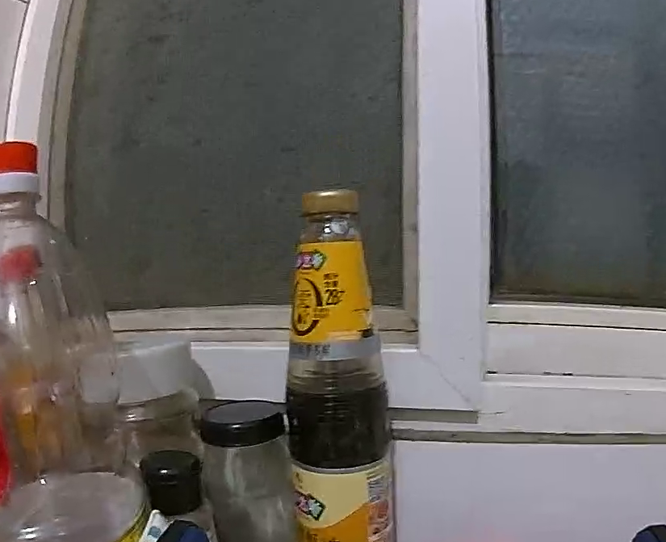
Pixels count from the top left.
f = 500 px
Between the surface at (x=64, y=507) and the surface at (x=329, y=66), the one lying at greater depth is the surface at (x=329, y=66).
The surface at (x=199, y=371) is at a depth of 357 mm.
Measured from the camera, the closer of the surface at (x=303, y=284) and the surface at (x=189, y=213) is the surface at (x=303, y=284).
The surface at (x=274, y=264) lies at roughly 379 mm from the camera.
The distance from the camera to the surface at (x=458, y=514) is 299 mm.
